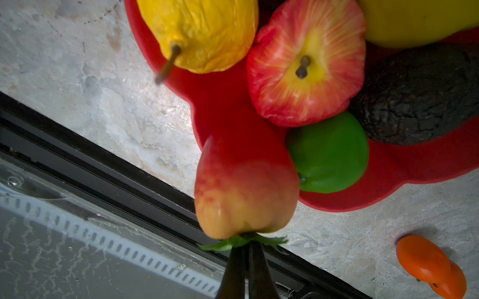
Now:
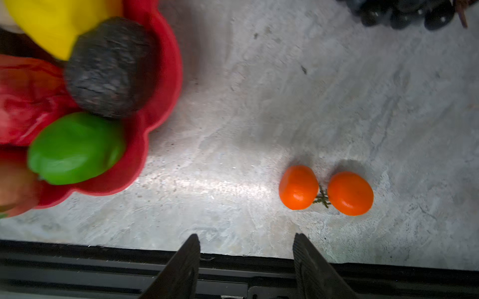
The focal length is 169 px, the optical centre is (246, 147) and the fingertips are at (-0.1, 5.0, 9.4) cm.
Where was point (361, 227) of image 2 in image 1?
[411, 288]
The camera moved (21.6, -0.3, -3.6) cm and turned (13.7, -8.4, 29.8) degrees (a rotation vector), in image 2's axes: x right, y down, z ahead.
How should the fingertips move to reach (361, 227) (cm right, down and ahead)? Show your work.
In image 1: (411, 288)
Lens distortion: small
Without the rotation = (411, 288) rotated by (-13.7, 8.4, -29.8) degrees = (609, 247)
Parallax in x = 609 - 361 = 248 px
Pixels from centre = 609 - 246 = 363 px
Depth = (focal length * move right - pixels from centre * move ahead) / parallax = (169 * 21.6 - 363 * (-3.6)) / 248 = (3650.4 - (-1306.8)) / 248 = 4957.2 / 248 = 20.0 cm
Right of the camera: about 13.7 cm
Down from the camera: about 9.0 cm
From the fingertips = (right, down, depth) - fingertips = (13.7, 9.0, 20.0) - (-0.1, 5.0, 9.4) = (13.8, 4.0, 10.6) cm
If I closed now, would that point be between the fingertips? no
